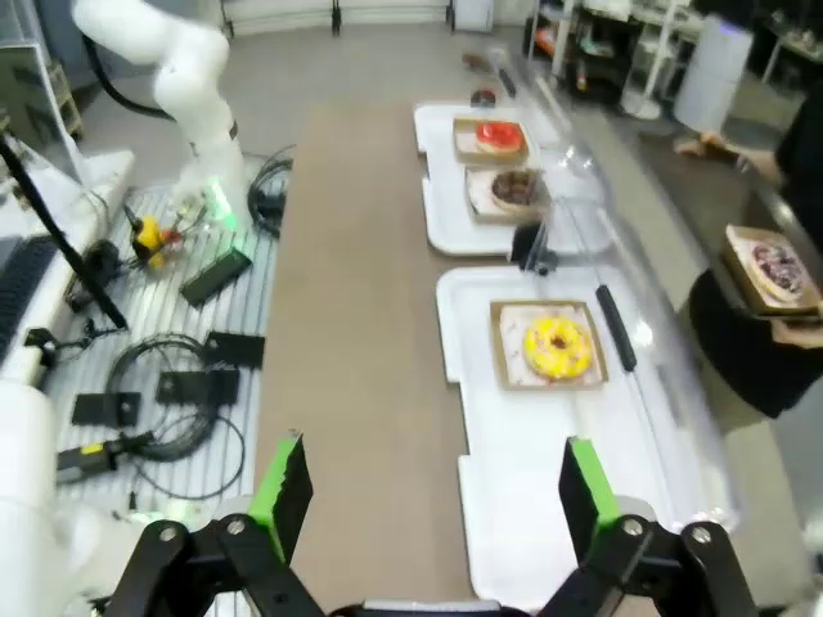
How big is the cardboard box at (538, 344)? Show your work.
Real size ≈ 14.7 cm
Opposite edges: (494, 347), (600, 342)
Apparent size = √((600 − 494)² + (347 − 342)²) = 106 px
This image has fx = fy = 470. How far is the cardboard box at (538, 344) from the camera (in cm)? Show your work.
Distance = focal length × real size / apparent size = 470 × 14.7 / 106 = 65.2 cm
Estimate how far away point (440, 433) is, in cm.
55.1
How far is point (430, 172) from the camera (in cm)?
82.6
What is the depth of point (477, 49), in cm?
323.8
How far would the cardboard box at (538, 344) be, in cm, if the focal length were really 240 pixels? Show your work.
Distance = focal length × real size / apparent size = 240 × 14.7 / 106 = 33.3 cm
